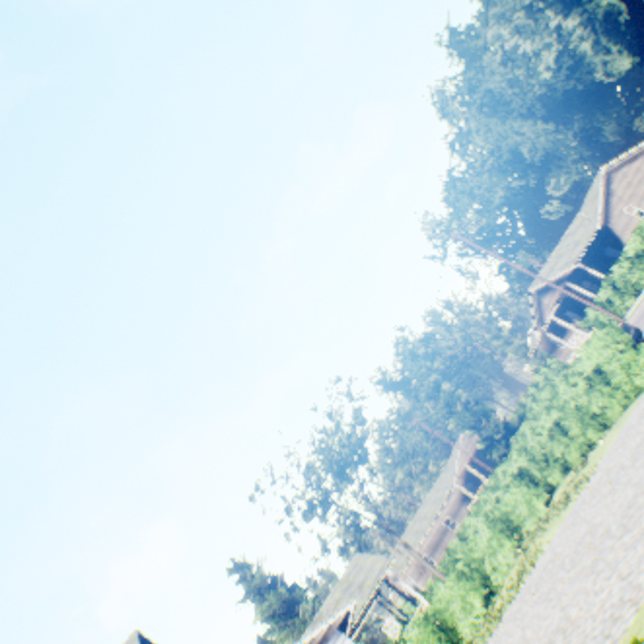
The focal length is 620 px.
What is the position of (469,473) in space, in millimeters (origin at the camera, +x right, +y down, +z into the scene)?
(17808, 17634, 78928)

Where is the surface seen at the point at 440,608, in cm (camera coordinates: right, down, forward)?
(435, 1031, 2467)

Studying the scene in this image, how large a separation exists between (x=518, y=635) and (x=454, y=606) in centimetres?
1323

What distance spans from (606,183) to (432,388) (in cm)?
2387

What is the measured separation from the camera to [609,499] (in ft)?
41.6

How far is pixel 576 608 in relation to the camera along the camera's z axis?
30.9 ft

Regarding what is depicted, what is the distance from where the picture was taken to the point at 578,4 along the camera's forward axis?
5586cm

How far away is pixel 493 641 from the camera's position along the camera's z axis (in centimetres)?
1495

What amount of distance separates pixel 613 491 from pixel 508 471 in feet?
51.9

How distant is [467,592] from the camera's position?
979 inches

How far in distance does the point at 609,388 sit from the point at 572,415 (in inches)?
101

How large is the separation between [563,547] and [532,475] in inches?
527

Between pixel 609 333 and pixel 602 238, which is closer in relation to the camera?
pixel 609 333

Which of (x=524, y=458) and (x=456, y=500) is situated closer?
(x=524, y=458)

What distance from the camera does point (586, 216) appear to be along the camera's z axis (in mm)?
53139

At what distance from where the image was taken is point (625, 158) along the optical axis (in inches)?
2097

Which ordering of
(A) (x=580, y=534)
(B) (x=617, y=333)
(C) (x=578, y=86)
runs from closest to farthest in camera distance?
(A) (x=580, y=534) → (B) (x=617, y=333) → (C) (x=578, y=86)

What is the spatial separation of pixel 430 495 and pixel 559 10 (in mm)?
57046

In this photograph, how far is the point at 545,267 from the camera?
5295 centimetres

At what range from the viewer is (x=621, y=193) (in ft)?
168

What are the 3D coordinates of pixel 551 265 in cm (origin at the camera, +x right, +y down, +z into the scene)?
(1891, -505, 5187)

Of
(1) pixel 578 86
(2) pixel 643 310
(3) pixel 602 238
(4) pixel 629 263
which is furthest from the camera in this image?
(1) pixel 578 86

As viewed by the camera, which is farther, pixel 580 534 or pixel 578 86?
pixel 578 86
